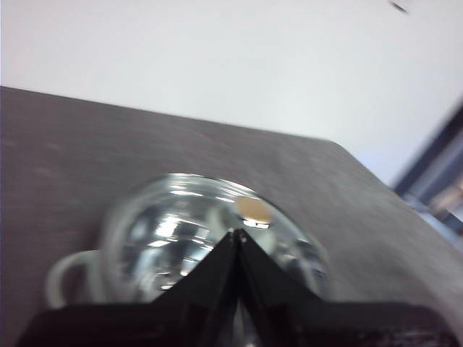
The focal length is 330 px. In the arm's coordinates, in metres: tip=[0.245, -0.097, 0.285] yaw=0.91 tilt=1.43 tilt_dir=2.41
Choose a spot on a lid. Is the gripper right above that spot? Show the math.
Lid: pixel (171, 220)
Going straight down, the gripper lands: below the image
Gap right in the image: about -0.014 m
Gap up in the image: about 0.186 m
Image right, in the arm's axes = (cos(yaw), sin(yaw)) = (cos(0.91), sin(0.91)) = (0.614, 0.790)
Image up, in the arm's axes = (-sin(yaw), cos(yaw)) = (-0.790, 0.614)
Move = gap right * image right + gap up * image up = -0.014 * (0.614, 0.790) + 0.186 * (-0.790, 0.614) = (-0.156, 0.103) m
Target = tip + move = (0.245, -0.097) + (-0.156, 0.103) = (0.089, 0.006) m
Distance to move = sqrt((-0.156)^2 + 0.103^2) = 0.187 m
Lined up (within 0.02 m)? 0.187 >= 0.02, so no
